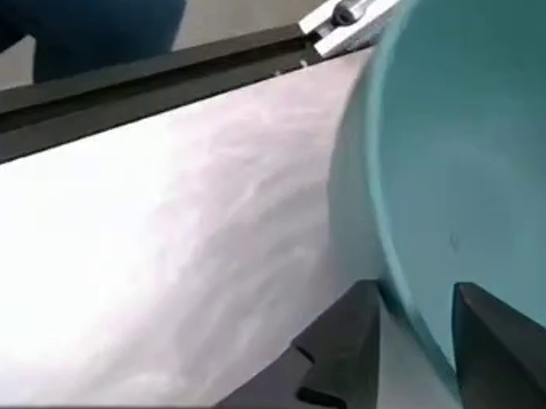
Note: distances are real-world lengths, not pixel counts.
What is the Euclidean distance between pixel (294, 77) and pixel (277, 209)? 6.4 cm.
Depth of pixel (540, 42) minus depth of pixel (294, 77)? -5.6 cm.
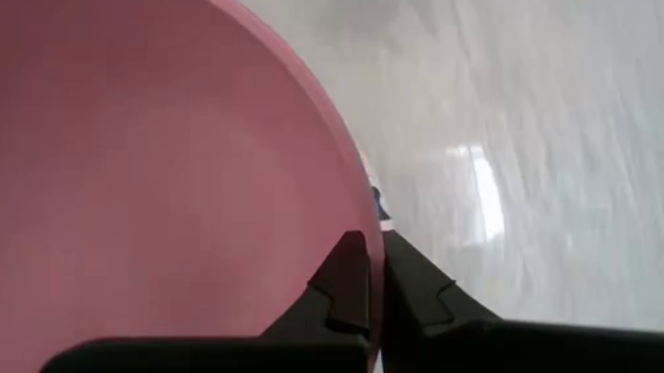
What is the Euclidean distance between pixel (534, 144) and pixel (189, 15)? 25.7 cm.
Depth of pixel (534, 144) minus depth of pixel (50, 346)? 15.9 cm.
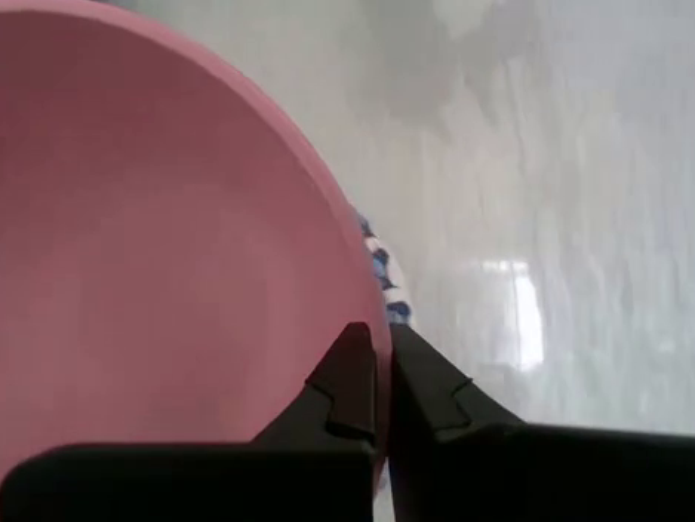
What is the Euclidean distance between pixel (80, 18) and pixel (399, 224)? 21.6 cm.
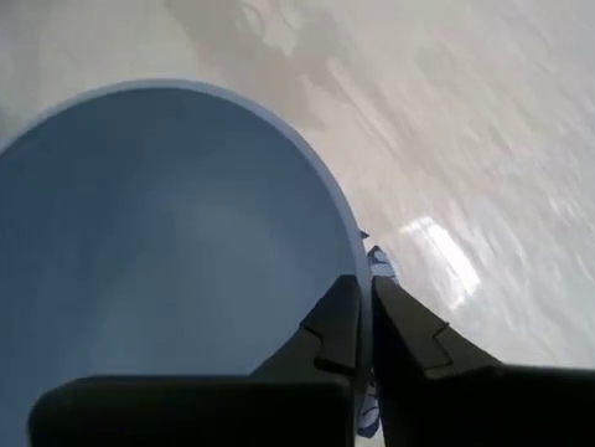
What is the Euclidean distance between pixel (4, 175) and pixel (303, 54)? 23.2 cm.
